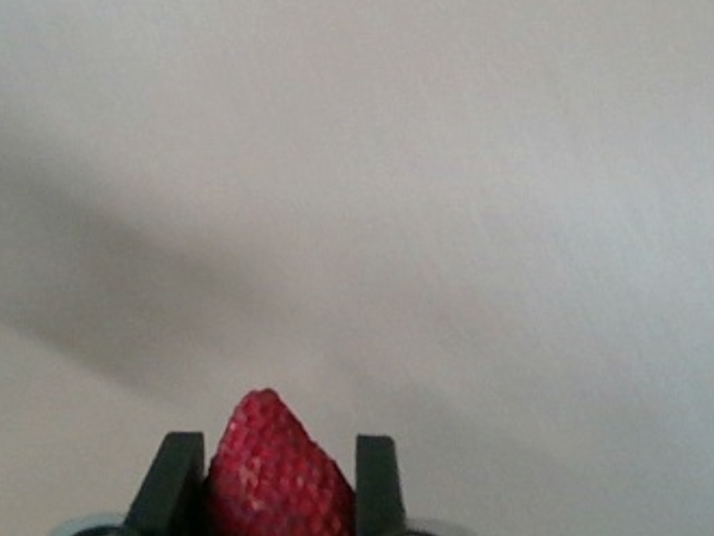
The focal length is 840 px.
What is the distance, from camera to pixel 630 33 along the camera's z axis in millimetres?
216

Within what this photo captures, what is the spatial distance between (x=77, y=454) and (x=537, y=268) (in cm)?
13.3

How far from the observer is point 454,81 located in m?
0.21

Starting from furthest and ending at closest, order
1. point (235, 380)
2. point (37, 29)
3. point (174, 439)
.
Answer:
point (235, 380)
point (37, 29)
point (174, 439)

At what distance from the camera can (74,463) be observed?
0.23 meters

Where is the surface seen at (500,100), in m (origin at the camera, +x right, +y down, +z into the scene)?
(0.037, -0.044, 0.217)

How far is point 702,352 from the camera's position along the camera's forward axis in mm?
235

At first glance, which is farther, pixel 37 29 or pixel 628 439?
pixel 628 439

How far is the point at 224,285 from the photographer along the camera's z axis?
0.22 meters

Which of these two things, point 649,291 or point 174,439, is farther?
point 649,291

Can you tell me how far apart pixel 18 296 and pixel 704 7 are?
0.19 metres

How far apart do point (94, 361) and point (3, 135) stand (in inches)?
2.50

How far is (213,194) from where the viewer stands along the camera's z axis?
217 mm

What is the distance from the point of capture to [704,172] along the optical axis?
22.5 cm

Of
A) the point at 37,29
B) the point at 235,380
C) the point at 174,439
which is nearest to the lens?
the point at 174,439

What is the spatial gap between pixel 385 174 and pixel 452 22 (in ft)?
0.14

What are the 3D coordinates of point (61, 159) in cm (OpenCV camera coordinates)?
(-7.6, -2.8, 21.2)

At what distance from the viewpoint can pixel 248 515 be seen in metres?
0.14

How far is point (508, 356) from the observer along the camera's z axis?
23.1cm

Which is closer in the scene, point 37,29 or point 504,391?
point 37,29

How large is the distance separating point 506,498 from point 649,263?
7.5cm

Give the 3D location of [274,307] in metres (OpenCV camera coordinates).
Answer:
(-0.022, 0.010, 0.224)

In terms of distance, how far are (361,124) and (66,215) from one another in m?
0.08
